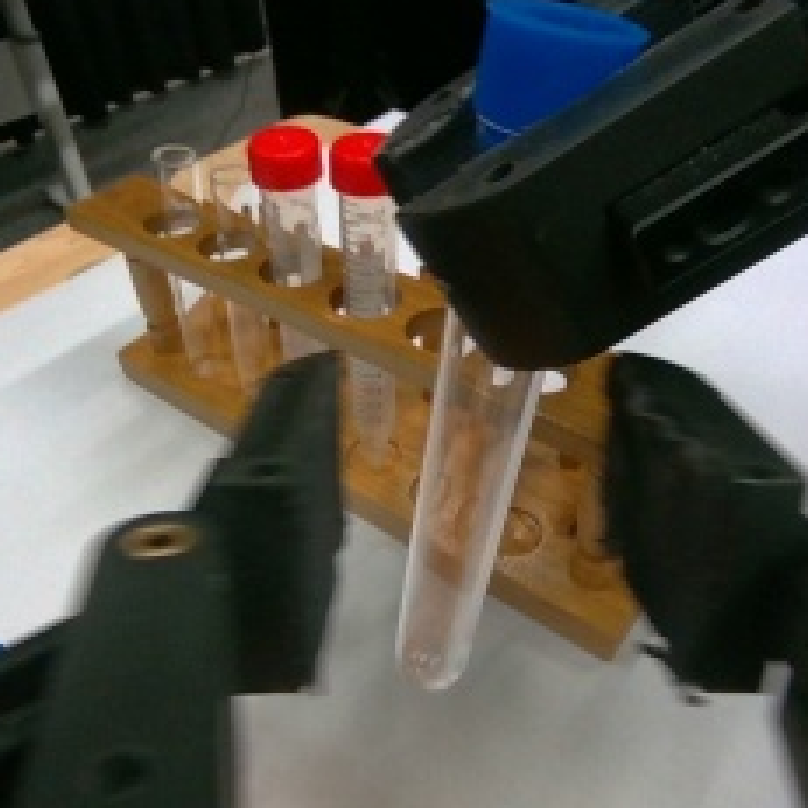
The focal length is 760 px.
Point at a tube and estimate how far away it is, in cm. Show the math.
Location: (459, 494)
Endpoints: (418, 495), (504, 510)
Span in pixels = √((504 - 418)² + (510 - 495)²) = 87 px
Actual span ≈ 1.3 cm
Distance = focal length × actual span / span in pixels = 760 × 1.3 / 87 = 11.4 cm
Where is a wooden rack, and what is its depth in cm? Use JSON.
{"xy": [243, 267], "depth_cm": 25.0}
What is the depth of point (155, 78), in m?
2.280
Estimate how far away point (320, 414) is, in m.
0.091
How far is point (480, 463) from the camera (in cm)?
10.6
